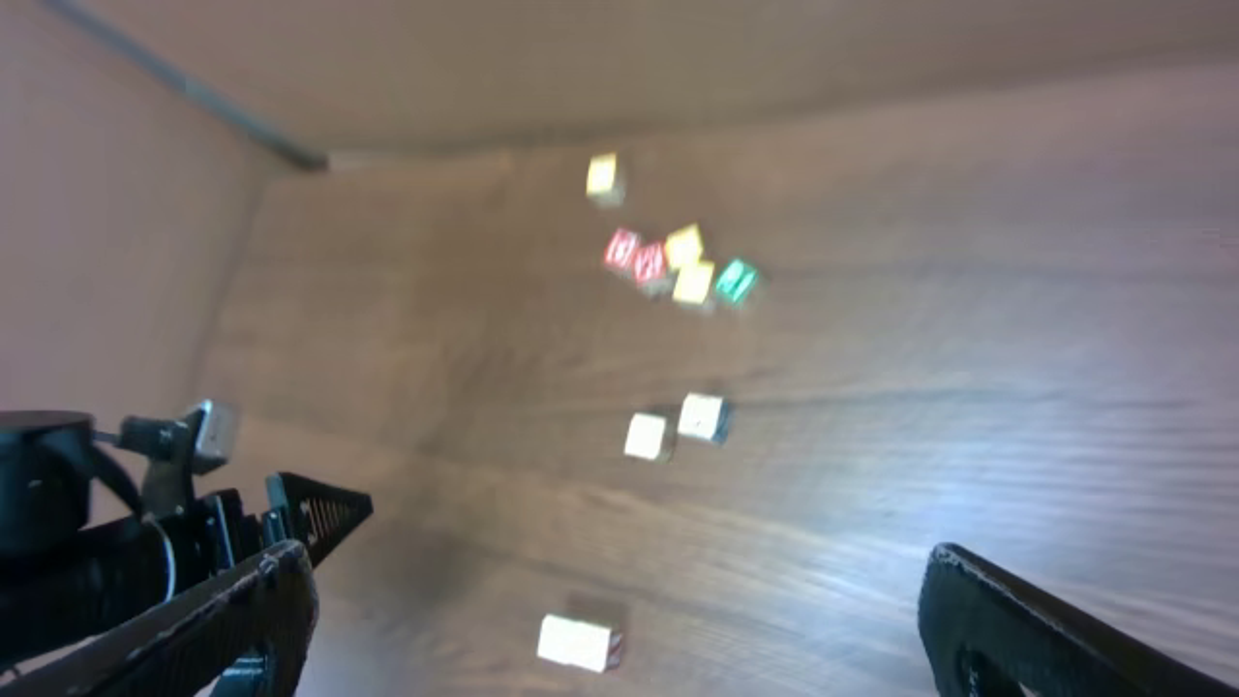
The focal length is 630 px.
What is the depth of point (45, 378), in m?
0.795
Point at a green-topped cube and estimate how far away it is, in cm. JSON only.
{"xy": [738, 279], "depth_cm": 52.5}
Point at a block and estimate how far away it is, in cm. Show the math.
Position in the image: (577, 645)
Opposite edges: (541, 635), (620, 654)
Size in the image = √((620 - 541)² + (654 - 635)²) = 81 px
Real size ≈ 6.6 cm
Depth = focal length · real size / size in the image = 630 · 6.6 / 81 = 51.3 cm
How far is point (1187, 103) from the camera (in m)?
0.439
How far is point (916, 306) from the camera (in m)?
0.482
